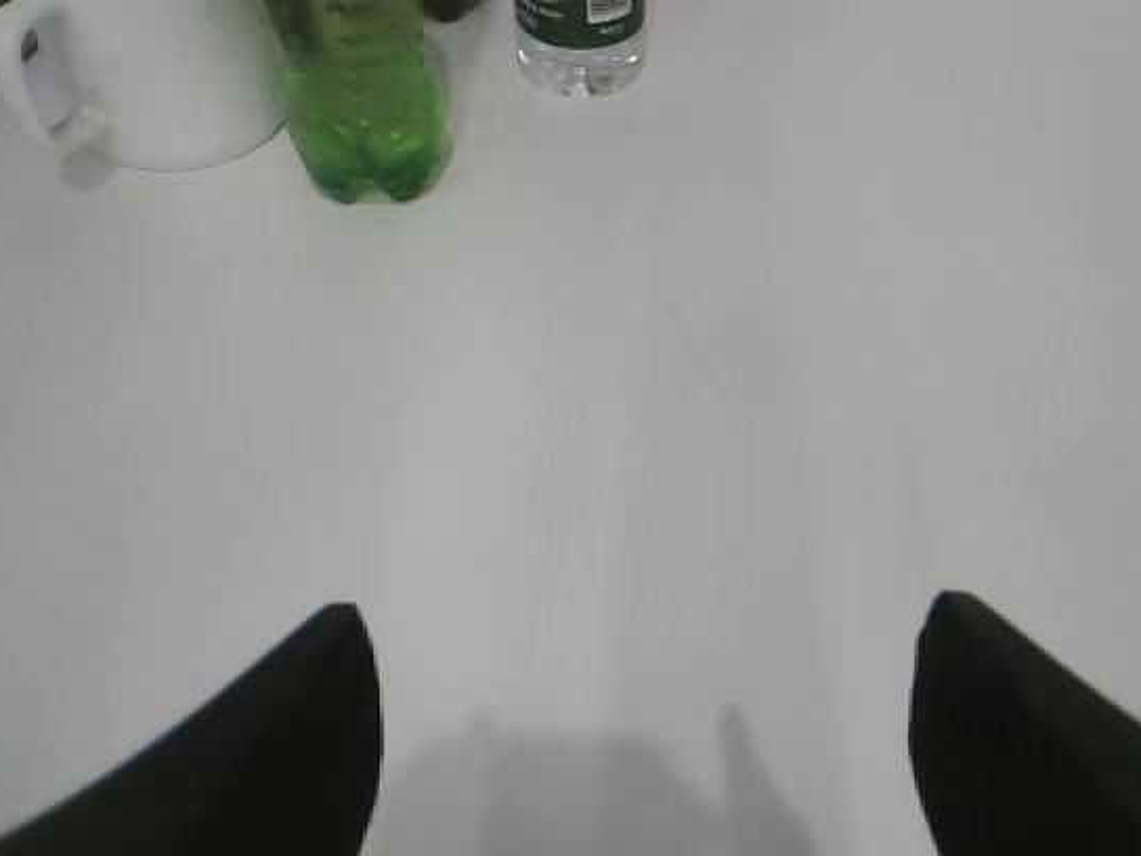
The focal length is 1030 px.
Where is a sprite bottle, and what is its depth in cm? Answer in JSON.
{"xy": [368, 108], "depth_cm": 36.6}
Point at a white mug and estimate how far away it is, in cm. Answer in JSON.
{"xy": [145, 87], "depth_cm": 37.2}
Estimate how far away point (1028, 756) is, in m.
0.090
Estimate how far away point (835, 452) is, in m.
0.337
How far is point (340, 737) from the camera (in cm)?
10.6
